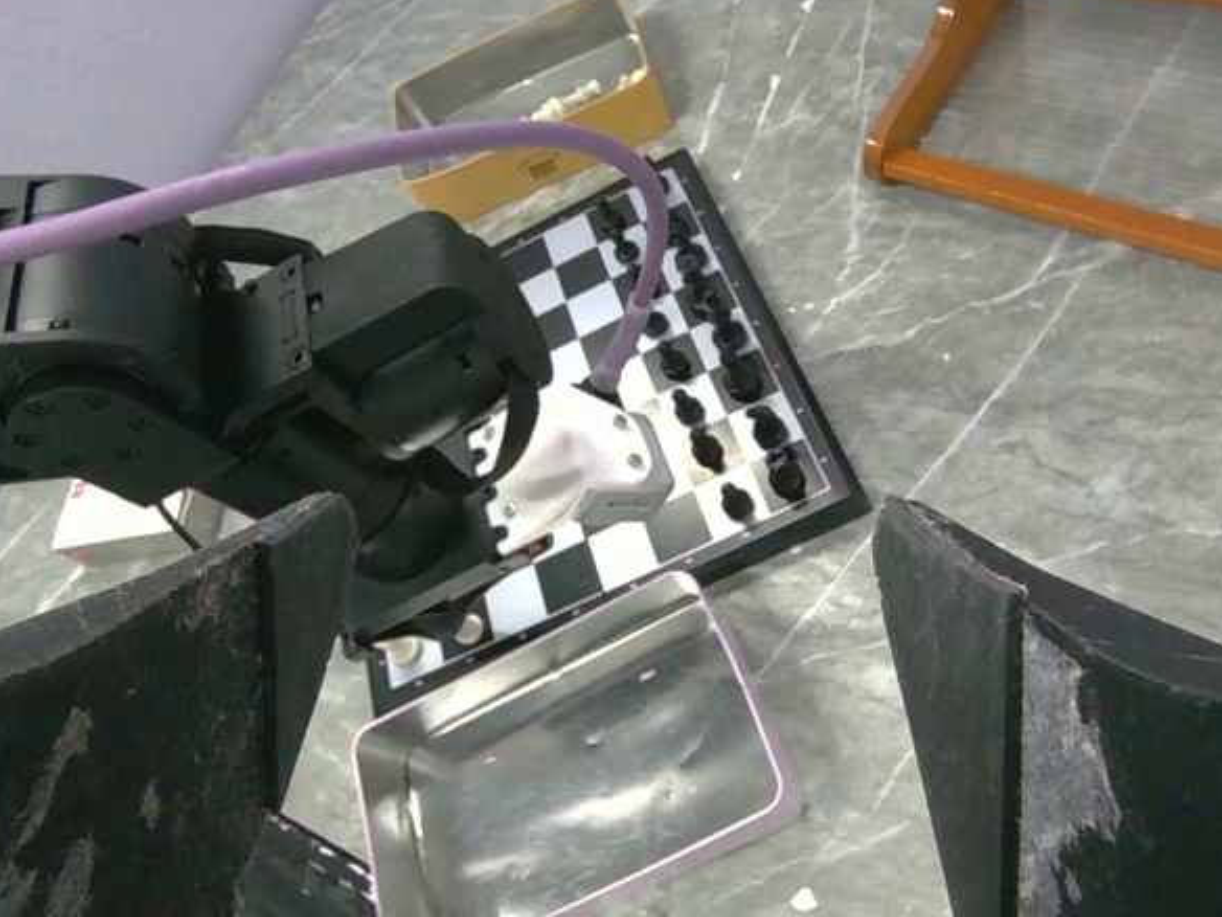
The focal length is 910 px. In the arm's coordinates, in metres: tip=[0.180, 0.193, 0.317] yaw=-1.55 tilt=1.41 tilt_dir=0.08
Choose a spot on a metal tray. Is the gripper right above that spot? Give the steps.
Metal tray: pixel (582, 769)
Spot straight below the gripper: (873, 787)
Error right in the picture ≈ -0.139 m
Error up in the picture ≈ 0.015 m
Picture right, in the arm's axes = (cos(yaw), sin(yaw)) = (cos(-1.55), sin(-1.55)) = (0.021, -1.000)
Picture up, in the arm's axes = (-sin(yaw), cos(yaw)) = (1.000, 0.021)
Move = error right × picture right + error up × picture up = -0.139 × (0.021, -1.000) + 0.015 × (1.000, 0.021) = (0.012, 0.139) m
Target = tip + move = (0.180, 0.193) + (0.012, 0.139) = (0.192, 0.332) m
Distance to move = √(0.012² + 0.139²) = 0.140 m
Lined up (within 0.02 m)? 0.140 ≥ 0.02, so no
